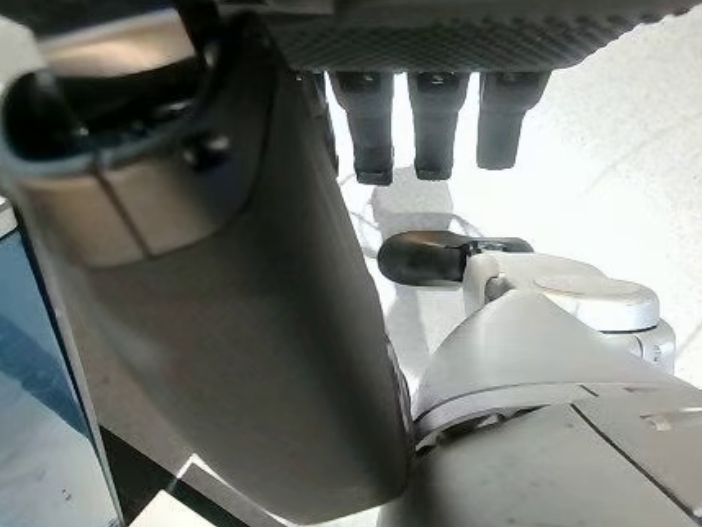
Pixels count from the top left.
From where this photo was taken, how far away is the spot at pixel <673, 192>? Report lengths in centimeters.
58.1 centimeters.
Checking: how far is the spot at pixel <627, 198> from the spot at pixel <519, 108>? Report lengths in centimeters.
54.7 centimeters.
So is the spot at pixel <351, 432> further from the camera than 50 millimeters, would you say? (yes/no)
Yes.
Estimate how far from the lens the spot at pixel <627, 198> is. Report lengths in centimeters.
59.5 centimeters.
